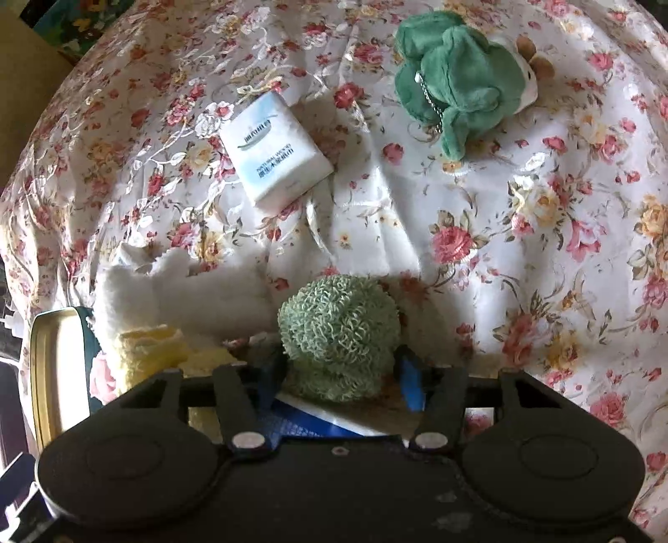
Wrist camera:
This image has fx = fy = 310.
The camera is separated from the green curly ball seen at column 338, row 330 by 11.6 centimetres.
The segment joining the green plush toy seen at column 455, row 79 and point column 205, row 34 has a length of 33.8 centimetres.
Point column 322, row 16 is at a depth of 22.7 centimetres.
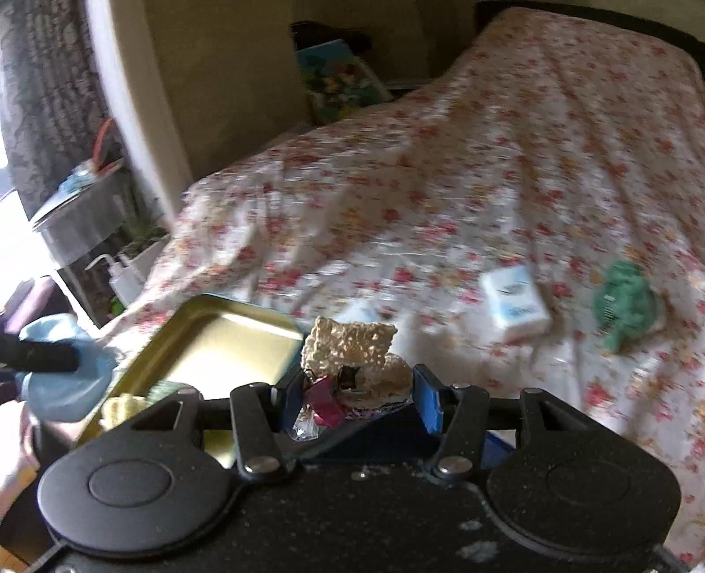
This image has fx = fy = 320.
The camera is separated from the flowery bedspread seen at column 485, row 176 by 48.5 centimetres.
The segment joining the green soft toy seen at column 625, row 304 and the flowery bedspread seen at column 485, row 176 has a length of 32.8 centimetres.
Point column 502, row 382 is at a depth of 26.9 centimetres.
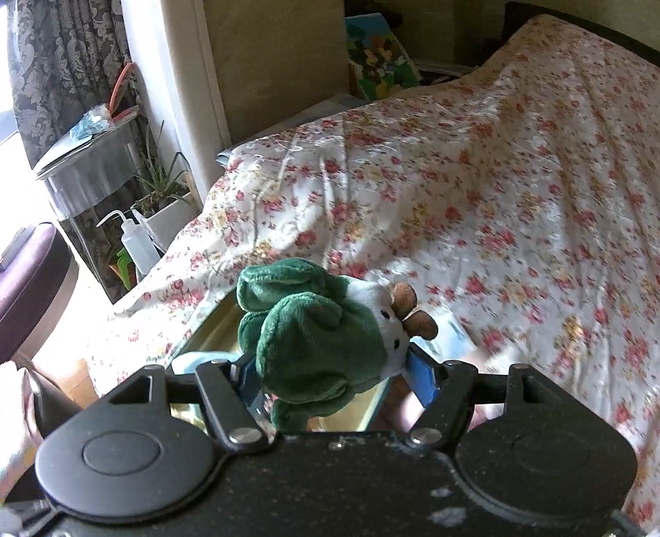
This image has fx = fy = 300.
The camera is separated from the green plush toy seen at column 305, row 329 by 9.8 centimetres.
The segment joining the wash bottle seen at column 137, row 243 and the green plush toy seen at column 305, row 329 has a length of 61.6 centimetres.
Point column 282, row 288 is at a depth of 11.2 centimetres.
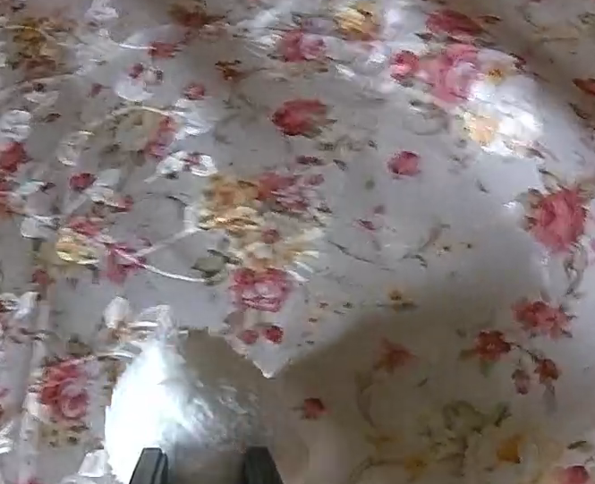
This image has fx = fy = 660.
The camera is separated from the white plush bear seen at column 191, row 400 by 13.3 centimetres.
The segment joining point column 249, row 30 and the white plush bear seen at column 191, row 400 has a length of 25.3 centimetres.
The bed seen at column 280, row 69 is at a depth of 31.4 centimetres.
